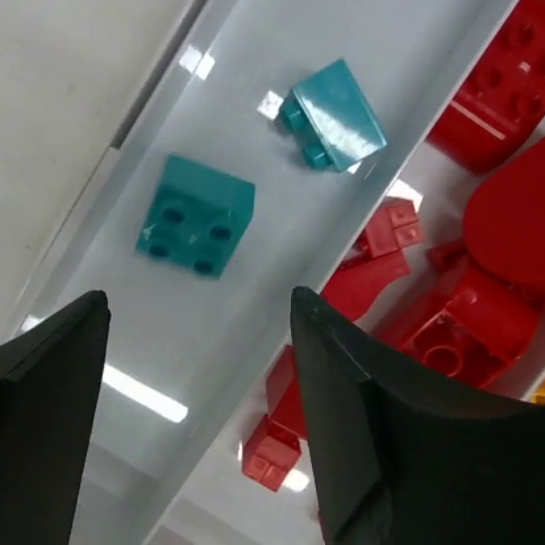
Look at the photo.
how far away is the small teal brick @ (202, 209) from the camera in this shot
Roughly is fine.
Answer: 17 cm.
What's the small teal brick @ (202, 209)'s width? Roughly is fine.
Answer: Something like 3 cm.
